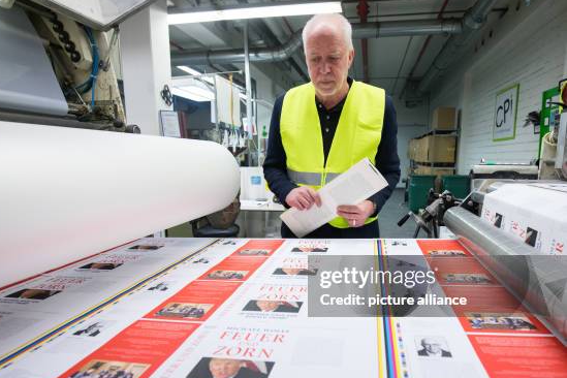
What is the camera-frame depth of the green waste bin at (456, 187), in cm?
464.5
